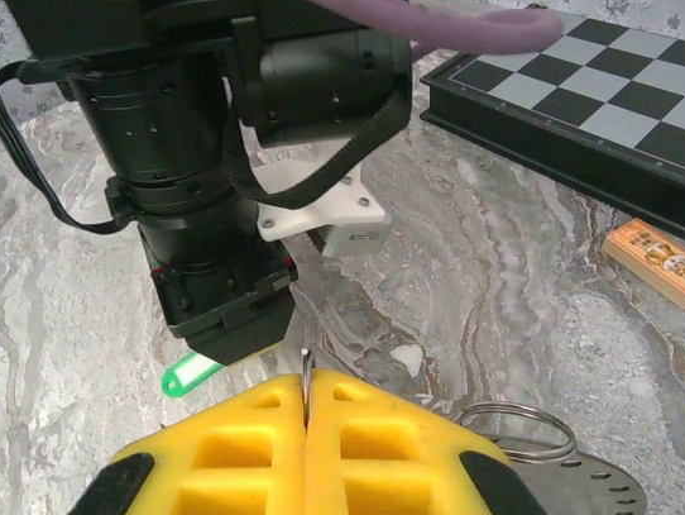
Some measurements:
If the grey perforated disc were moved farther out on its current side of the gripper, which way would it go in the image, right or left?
right
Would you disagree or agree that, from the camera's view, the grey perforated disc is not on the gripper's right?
disagree
